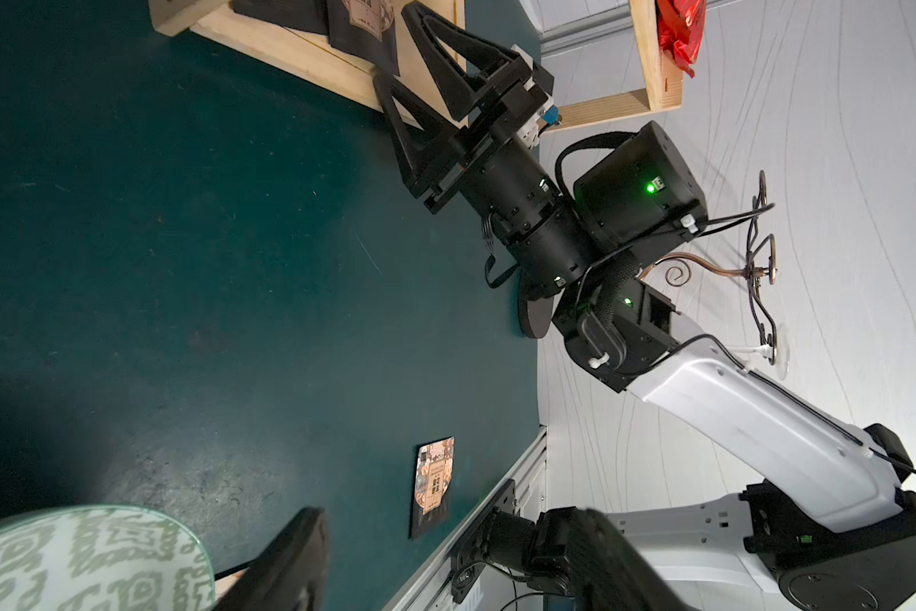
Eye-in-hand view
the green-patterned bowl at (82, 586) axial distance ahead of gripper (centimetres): 3
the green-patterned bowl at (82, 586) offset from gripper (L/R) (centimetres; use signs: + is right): -16
